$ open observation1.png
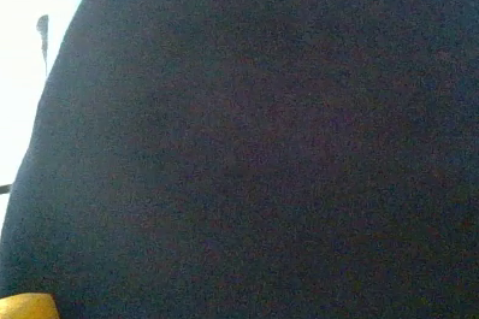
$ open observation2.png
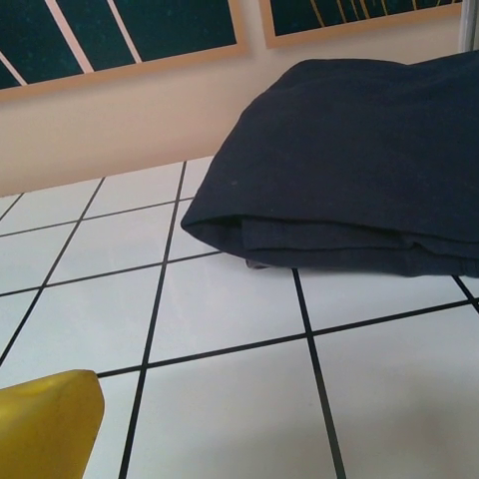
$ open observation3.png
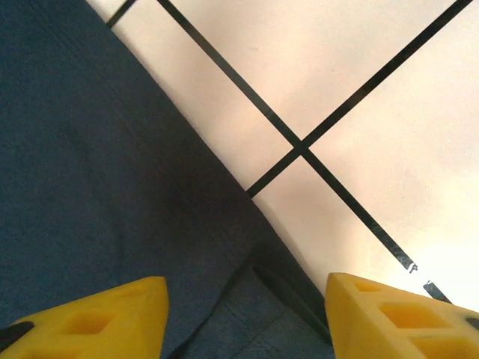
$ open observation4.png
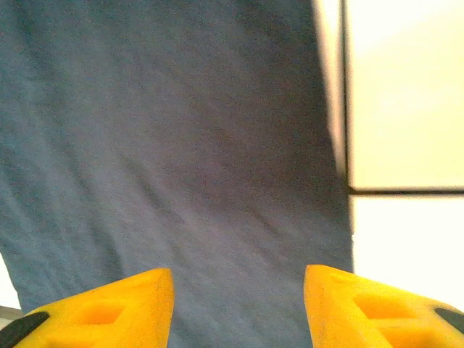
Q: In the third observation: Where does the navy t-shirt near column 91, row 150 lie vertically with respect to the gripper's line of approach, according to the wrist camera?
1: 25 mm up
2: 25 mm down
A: 1: 25 mm up
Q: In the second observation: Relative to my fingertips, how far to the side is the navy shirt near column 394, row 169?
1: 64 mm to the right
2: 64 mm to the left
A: 1: 64 mm to the right
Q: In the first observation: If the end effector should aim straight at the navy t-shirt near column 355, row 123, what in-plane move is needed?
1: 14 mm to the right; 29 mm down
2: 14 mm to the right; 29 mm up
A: 2: 14 mm to the right; 29 mm up
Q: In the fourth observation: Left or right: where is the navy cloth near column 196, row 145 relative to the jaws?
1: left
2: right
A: 1: left
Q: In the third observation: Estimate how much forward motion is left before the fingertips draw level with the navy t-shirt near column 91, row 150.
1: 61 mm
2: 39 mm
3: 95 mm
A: 1: 61 mm
